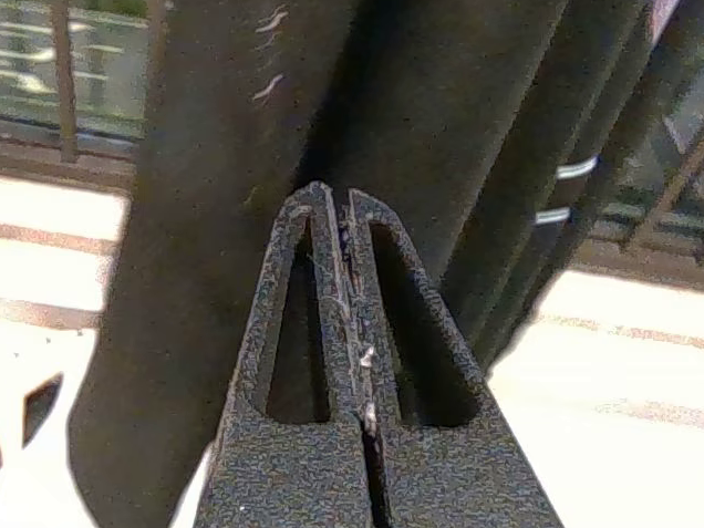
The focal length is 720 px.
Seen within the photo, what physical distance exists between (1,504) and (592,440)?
0.981 metres

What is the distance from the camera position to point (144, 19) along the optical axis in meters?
0.912

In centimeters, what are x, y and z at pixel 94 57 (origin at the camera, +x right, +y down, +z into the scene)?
(-35.6, -28.7, 95.2)

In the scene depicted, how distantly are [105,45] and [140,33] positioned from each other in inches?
2.15

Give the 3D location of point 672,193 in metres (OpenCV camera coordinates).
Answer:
(0.453, -0.103, 1.074)

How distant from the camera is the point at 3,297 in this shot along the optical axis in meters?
1.163

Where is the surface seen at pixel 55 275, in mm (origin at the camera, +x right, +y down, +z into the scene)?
(-483, 17, 1133)

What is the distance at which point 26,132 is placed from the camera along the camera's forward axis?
104.4cm

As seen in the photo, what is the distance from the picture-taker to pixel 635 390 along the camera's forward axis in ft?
4.260

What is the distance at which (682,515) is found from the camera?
125.7 cm

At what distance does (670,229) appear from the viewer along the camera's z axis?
1.149 meters

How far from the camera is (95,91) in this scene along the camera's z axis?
0.998 meters

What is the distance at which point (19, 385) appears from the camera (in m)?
0.781

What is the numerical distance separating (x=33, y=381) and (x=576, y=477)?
0.894m

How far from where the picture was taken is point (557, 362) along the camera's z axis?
126.1 centimetres
